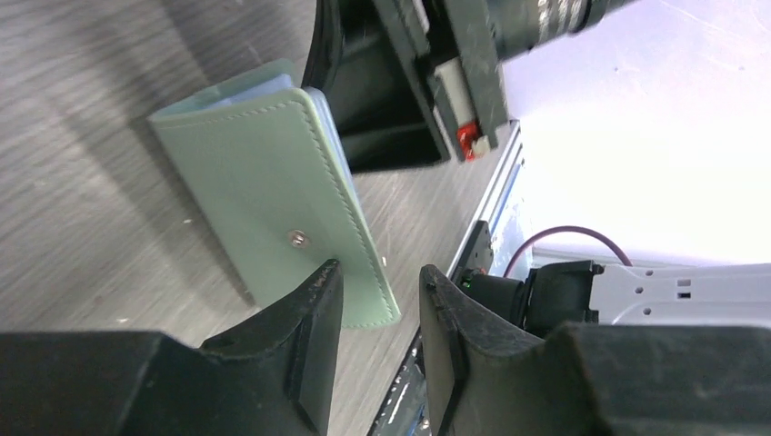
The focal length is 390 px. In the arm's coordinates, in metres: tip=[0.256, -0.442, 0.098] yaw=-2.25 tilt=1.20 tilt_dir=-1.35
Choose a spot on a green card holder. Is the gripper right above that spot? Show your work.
Green card holder: at (253, 150)
Going straight down, the gripper lands at: (373, 267)
Error right in the image ≈ -0.035 m
Error up in the image ≈ 0.043 m
Image right, in the arm's axes = (cos(yaw), sin(yaw)) = (cos(-2.25), sin(-2.25)) = (-0.628, -0.778)
Image up, in the arm's axes = (-sin(yaw), cos(yaw)) = (0.778, -0.628)
Move = error right × image right + error up × image up = -0.035 × (-0.628, -0.778) + 0.043 × (0.778, -0.628) = (0.055, 0.000) m
Goal = tip + move = (0.256, -0.442) + (0.055, 0.000) = (0.311, -0.442) m
Length of the move = √(0.055² + 0.000²) = 0.055 m
Lined up (within 0.02 m)? 0.055 ≥ 0.02, so no
